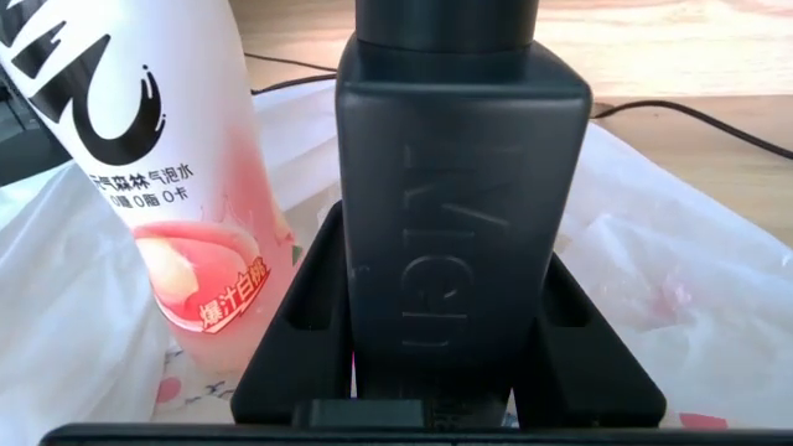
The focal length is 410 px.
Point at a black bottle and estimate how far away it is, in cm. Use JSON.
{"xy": [464, 103], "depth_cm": 5.4}
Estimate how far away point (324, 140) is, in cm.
24.9
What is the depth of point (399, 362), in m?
0.083
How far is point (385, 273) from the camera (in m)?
0.070
